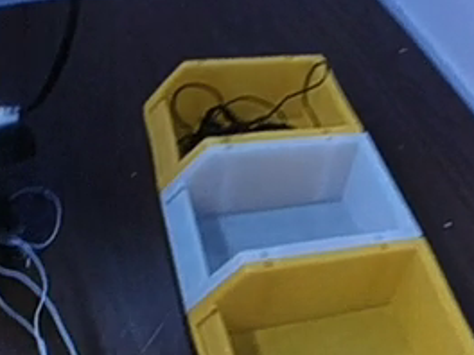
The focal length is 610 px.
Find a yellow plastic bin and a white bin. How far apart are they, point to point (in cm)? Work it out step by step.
Yellow plastic bin: pixel (336, 343), depth ≈ 47.5 cm
White bin: pixel (248, 203), depth ≈ 53.5 cm
Gap across the image ≈ 13.7 cm
Depth gap = 53.5 - 47.5 = 6.0 cm
Total distance = √(gap across the image² + depth gap²) = √(13.7² + 6.0²) = 15.0 cm
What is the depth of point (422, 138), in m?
0.668
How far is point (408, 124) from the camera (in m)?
0.682
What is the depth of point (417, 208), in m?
0.596
